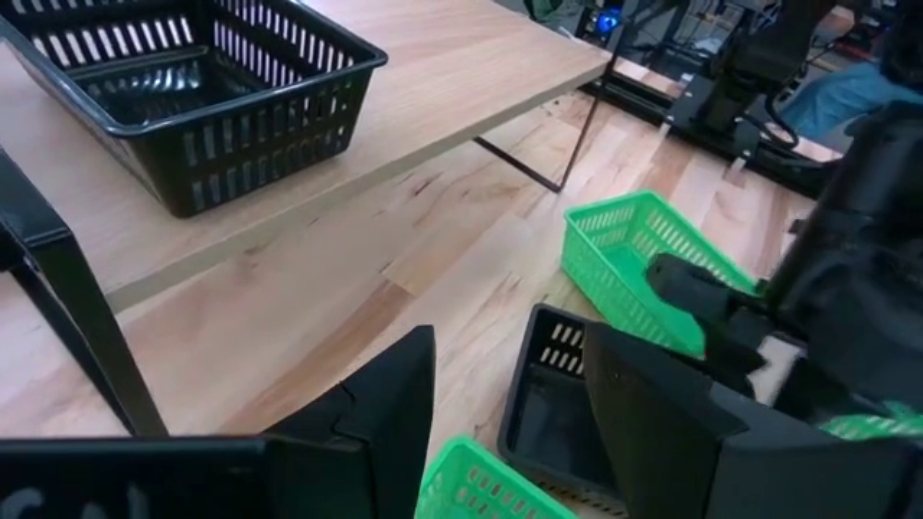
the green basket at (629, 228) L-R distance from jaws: right by 15 centimeters
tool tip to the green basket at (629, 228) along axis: 34 centimeters
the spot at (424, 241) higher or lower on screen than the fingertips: higher
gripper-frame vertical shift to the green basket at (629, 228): down by 7 centimeters
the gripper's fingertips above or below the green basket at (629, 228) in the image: below
